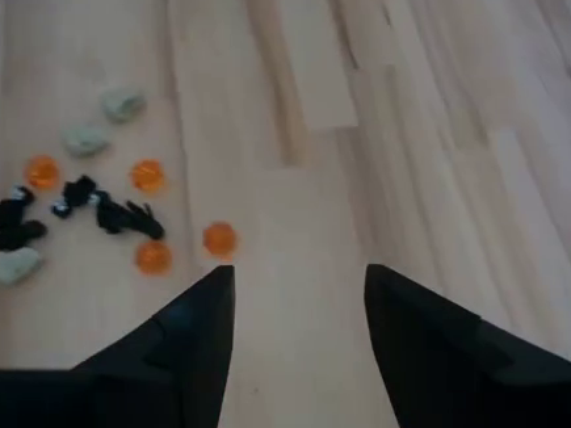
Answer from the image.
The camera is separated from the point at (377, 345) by 10cm.
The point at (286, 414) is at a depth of 26cm.
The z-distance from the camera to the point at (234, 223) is 30cm.
